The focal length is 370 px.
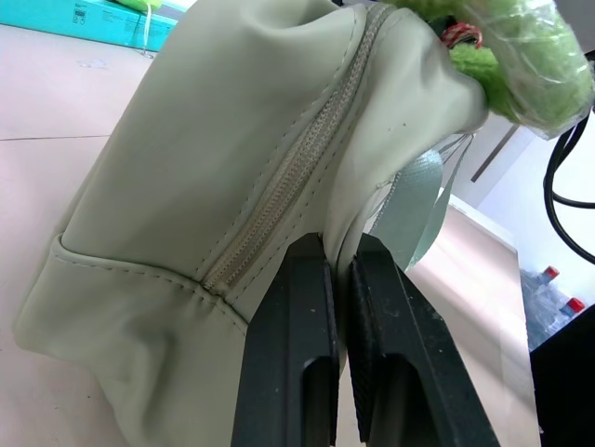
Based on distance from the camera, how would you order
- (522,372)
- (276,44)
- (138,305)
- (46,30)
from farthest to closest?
(46,30) → (522,372) → (138,305) → (276,44)

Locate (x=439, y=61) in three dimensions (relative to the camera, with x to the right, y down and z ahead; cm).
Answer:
(3.5, -4.1, 9.1)

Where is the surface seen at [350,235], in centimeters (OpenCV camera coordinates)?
(1.0, 0.3, 7.7)

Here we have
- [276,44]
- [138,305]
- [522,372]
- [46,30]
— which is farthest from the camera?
[46,30]

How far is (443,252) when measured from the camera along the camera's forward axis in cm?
45.2

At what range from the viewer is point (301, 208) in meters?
0.100

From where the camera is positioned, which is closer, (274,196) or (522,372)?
(274,196)

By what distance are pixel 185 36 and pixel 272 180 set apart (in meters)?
0.042

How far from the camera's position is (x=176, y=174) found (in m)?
0.097

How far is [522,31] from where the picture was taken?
0.284 feet

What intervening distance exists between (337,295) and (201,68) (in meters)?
0.064

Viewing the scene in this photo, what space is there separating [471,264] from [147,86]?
1.530 ft

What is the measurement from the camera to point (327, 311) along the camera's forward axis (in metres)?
0.063

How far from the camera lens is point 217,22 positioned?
0.089 metres

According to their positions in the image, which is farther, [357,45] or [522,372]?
[522,372]

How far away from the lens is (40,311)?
0.371ft

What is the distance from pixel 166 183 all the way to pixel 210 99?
2.6 centimetres

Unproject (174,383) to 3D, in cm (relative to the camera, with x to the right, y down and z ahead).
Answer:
(-4.2, 5.3, 11.8)

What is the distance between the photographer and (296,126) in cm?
9.5

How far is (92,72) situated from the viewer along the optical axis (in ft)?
1.274

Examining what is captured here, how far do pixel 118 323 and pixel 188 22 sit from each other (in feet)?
0.296

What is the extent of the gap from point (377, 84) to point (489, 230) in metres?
0.656

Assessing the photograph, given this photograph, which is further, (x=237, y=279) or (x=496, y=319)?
(x=496, y=319)
